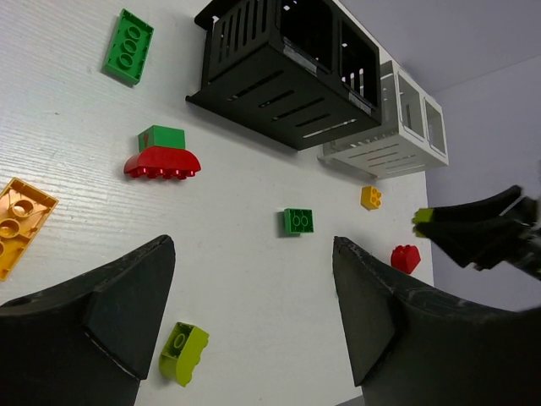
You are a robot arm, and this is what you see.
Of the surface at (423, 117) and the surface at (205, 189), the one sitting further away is the surface at (423, 117).
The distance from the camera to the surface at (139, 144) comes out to 314 mm.
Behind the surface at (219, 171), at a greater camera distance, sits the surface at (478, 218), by 68 mm.
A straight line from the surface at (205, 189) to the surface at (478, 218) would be 365 mm long.
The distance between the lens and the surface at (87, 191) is 278 mm.
